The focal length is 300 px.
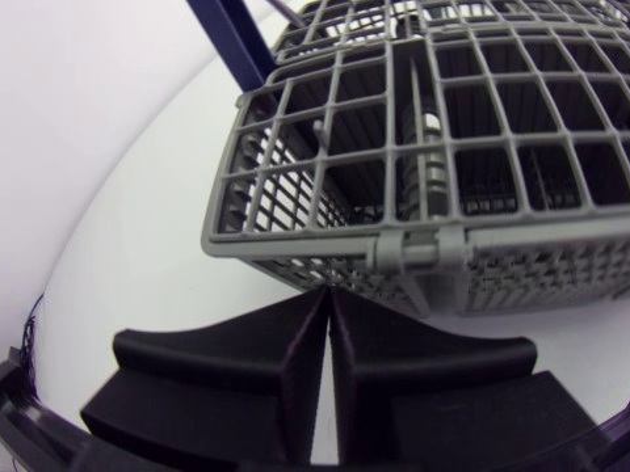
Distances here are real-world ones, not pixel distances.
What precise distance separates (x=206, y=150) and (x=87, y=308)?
28.9 centimetres

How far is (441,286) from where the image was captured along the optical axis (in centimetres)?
16.1

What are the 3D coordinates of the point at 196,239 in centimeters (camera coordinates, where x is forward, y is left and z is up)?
(26.8, 11.3, -0.4)

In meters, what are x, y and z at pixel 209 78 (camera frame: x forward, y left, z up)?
(0.442, 0.189, 0.270)

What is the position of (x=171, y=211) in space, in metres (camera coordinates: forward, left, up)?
(0.309, 0.163, 0.025)

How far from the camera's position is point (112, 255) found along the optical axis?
34.1 centimetres

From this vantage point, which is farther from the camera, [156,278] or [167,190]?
[167,190]

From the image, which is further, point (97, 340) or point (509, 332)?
point (97, 340)

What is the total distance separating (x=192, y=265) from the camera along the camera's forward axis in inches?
10.10

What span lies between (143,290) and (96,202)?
0.317 meters

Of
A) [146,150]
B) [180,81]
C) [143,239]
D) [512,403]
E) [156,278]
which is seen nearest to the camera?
[512,403]

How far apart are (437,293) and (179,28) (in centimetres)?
59.2

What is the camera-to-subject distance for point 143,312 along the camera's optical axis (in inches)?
10.34

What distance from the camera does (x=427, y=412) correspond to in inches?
1.37

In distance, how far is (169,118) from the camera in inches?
17.19

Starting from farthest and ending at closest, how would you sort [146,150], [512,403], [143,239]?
[146,150] > [143,239] > [512,403]

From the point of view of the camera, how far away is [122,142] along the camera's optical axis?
0.475 metres

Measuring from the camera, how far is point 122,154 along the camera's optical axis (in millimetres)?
488

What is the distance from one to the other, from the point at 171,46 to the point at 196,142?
0.272 meters

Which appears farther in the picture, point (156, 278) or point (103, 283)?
point (103, 283)

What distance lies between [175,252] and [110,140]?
1.213 ft

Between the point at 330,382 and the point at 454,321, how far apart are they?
81 millimetres

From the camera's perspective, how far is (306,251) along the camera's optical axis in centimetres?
9.1
